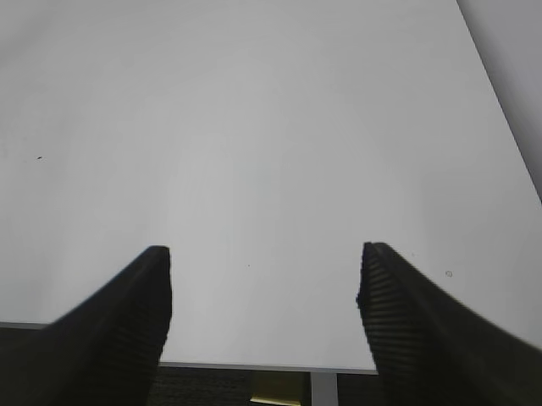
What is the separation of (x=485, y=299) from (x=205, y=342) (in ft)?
0.731

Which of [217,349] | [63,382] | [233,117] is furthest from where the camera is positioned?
[233,117]

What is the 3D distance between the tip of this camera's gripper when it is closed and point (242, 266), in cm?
22.5

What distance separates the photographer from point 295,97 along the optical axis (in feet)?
1.442

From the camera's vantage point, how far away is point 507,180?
400 mm

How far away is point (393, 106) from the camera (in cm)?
44.1

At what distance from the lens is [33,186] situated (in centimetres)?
36.2

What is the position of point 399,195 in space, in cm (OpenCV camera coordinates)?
(11.6, 0.8, 38.5)

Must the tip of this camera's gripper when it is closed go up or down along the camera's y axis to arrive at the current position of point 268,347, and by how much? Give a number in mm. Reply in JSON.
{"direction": "down", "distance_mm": 94}

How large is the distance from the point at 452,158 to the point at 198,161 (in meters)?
0.247

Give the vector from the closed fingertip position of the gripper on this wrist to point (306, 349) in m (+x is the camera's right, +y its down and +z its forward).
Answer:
(0.026, 0.095, 0.188)

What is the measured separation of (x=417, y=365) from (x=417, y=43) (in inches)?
18.86

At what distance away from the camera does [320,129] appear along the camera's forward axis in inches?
16.49

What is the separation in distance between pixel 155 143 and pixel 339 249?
198 mm

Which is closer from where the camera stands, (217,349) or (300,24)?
(217,349)

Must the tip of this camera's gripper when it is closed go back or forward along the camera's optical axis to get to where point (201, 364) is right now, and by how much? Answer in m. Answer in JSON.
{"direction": "forward", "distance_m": 0.180}

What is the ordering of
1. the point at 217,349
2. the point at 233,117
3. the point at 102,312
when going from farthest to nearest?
the point at 233,117
the point at 217,349
the point at 102,312

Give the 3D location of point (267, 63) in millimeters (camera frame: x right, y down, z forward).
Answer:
(-7, -139, 465)

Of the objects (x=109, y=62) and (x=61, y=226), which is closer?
(x=61, y=226)

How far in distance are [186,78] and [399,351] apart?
400 mm

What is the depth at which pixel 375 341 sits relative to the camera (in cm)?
10.9

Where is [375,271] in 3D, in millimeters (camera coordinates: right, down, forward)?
(26, 21, 106)

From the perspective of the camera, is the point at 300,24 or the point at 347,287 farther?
the point at 300,24

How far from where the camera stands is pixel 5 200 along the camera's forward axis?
1.157 feet

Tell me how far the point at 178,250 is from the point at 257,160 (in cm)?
11.3

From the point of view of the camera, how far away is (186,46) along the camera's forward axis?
0.466 meters

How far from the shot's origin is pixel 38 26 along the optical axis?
459mm
